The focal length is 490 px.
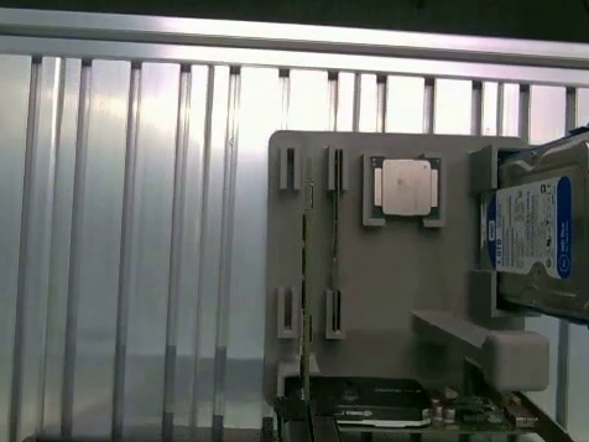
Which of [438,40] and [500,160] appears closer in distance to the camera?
[500,160]

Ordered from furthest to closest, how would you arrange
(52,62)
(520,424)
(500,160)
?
(52,62), (500,160), (520,424)

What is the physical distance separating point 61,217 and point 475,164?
329 mm

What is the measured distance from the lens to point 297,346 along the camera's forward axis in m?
0.38

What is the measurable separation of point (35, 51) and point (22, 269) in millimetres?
175

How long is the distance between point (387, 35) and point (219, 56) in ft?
0.46

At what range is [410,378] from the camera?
14.98 inches

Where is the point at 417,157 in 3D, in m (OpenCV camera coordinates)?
(0.098, -0.050, 0.392)

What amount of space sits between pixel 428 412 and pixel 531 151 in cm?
18.2

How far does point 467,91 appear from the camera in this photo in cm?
40.6

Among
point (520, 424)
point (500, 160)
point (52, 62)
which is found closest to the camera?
point (520, 424)

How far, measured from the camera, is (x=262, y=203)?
0.39 metres

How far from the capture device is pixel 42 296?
0.38 m

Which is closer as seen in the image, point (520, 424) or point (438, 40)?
point (520, 424)

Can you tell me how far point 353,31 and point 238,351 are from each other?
0.28 meters

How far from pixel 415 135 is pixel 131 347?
11.05 inches

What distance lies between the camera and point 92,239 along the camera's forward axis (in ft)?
1.25

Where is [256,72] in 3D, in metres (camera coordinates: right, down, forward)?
(-0.031, -0.120, 0.397)

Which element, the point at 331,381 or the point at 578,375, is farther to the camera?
the point at 578,375

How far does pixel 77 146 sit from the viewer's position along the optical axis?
384 millimetres

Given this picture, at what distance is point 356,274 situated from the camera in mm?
383

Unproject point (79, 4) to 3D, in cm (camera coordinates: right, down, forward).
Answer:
(-54.7, -55.2, 123.0)

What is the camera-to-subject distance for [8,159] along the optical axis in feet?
1.25
